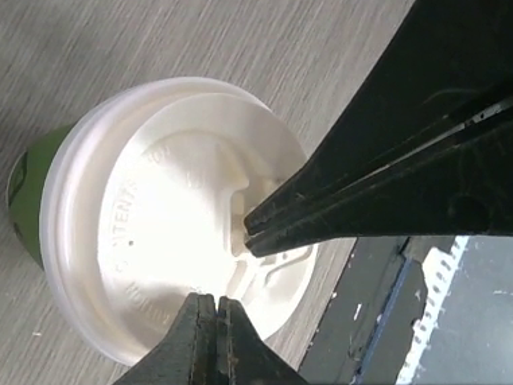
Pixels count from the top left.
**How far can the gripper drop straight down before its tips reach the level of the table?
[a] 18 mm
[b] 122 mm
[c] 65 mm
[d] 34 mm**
b

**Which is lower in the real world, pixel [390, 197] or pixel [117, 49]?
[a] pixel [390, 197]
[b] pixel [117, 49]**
b

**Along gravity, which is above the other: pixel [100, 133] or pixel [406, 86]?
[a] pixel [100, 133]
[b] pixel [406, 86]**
b

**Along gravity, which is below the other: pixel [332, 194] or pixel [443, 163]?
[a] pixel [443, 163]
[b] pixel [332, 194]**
b

